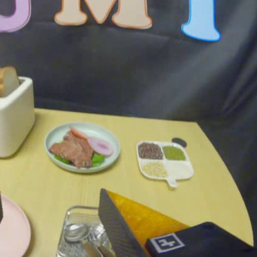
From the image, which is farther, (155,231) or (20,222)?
(20,222)

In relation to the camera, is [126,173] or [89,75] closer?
[126,173]

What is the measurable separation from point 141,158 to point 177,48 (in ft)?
1.564

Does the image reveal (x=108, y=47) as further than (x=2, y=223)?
Yes

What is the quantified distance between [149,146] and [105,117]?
0.228 metres

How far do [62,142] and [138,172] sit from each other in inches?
8.53

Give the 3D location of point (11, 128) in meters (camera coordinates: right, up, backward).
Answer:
(-0.273, -0.004, -0.417)

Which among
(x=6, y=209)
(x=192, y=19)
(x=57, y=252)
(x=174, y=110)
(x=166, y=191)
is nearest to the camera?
(x=57, y=252)

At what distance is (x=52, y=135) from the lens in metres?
0.538

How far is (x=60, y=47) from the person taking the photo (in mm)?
654

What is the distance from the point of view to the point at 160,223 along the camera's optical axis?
0.344ft

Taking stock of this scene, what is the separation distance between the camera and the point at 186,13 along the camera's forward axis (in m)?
0.616

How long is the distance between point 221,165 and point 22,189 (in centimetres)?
57.7

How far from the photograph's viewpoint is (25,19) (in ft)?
1.855

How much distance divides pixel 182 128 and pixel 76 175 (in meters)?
0.455

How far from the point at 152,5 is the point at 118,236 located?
0.752m

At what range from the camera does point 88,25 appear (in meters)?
0.619

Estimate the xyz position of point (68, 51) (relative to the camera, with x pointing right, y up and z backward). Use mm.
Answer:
(-204, 326, -666)

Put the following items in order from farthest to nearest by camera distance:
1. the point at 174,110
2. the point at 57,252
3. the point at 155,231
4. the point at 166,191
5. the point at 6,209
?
1. the point at 174,110
2. the point at 166,191
3. the point at 6,209
4. the point at 57,252
5. the point at 155,231

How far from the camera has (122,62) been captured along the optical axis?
0.712 metres

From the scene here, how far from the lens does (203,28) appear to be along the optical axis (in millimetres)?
651

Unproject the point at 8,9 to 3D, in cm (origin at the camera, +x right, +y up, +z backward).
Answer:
(-40.4, 52.4, -52.6)

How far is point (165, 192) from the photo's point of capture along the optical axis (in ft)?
1.544
